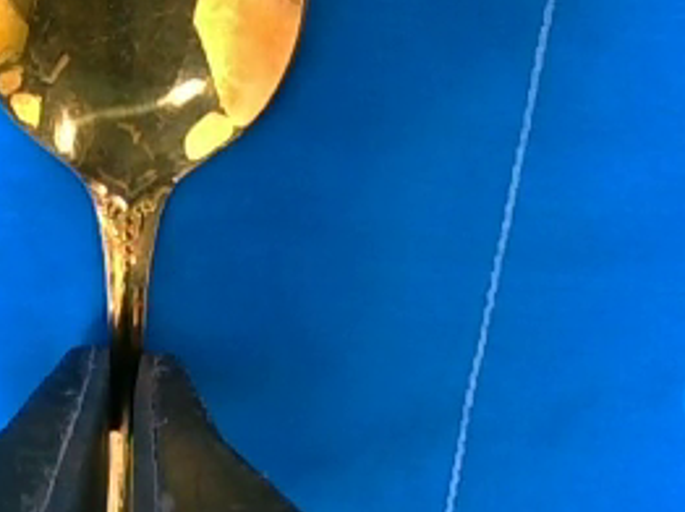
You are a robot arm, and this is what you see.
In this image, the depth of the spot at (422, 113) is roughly 13.4 cm.
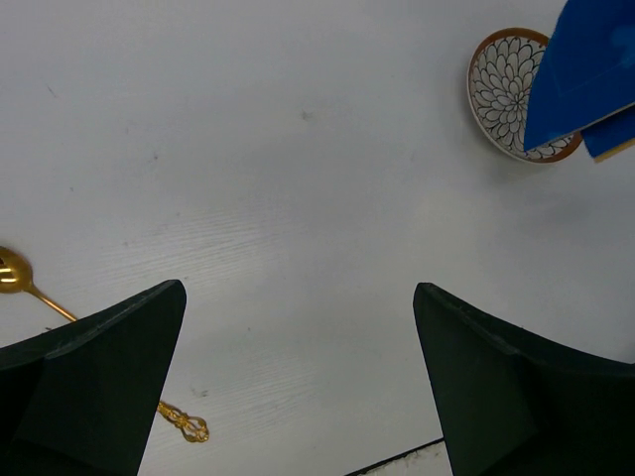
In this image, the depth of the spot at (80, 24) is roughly 44.5 cm.
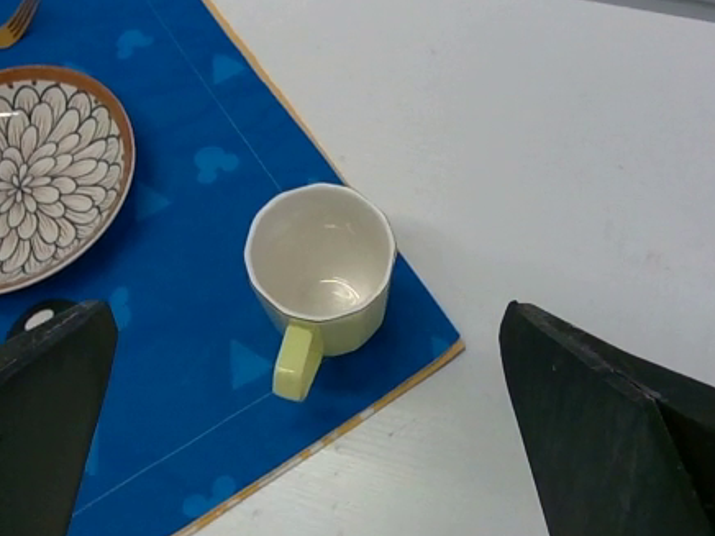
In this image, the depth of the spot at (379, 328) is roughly 44.7 cm.
